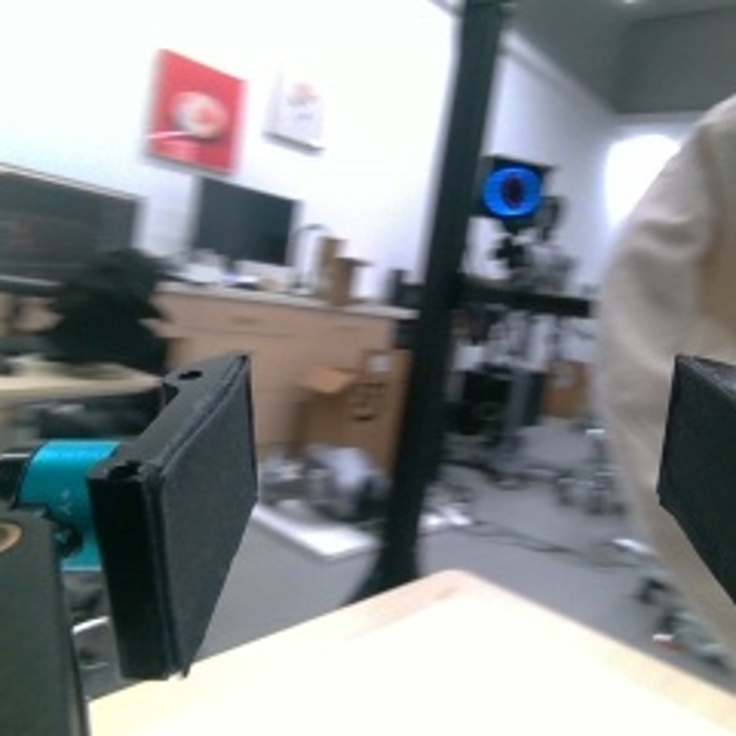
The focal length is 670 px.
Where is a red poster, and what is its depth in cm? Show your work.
Location: (197, 93)
Edges: (190, 160), (204, 66)
Size in pixels = sqrt((204 - 190)^2 + (160 - 66)^2) = 95 px
Physical size ≈ 46.6 cm
Depth = focal length * physical size / size in pixels = 670 * 46.6 / 95 = 328.7 cm
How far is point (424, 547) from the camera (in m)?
2.612
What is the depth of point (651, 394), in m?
0.222
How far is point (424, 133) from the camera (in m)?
4.416
